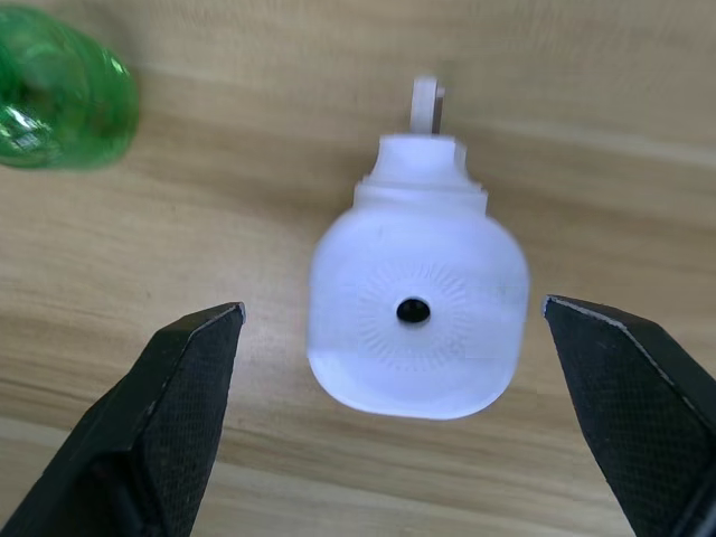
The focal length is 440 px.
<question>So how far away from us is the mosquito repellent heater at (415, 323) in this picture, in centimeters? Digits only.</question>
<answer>10.1</answer>
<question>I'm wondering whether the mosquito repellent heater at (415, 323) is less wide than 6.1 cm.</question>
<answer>Yes.</answer>
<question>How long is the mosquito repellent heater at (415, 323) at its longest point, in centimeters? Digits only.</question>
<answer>9.3</answer>
